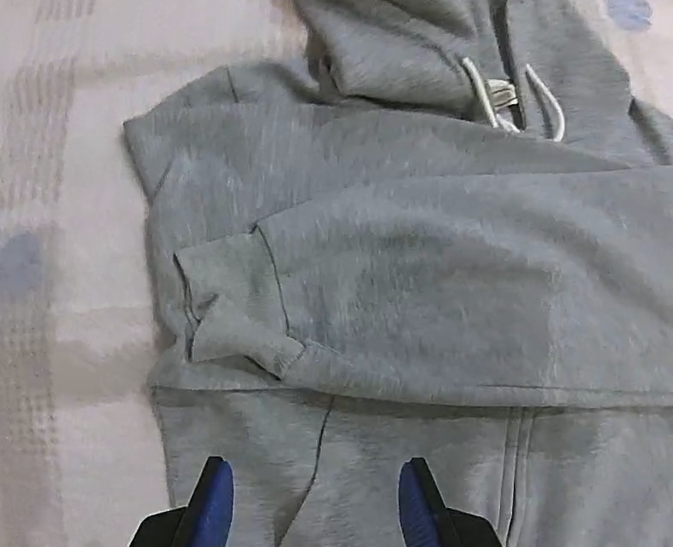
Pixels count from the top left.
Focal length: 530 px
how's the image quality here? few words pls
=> Soft and slightly grainy
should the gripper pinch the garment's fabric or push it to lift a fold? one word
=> Pinch
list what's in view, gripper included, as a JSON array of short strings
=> ["gray hoodie", "white drawstring", "pale patterned sheet", "gripper fingers"]
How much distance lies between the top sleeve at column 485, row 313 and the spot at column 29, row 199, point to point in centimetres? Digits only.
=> 31.1
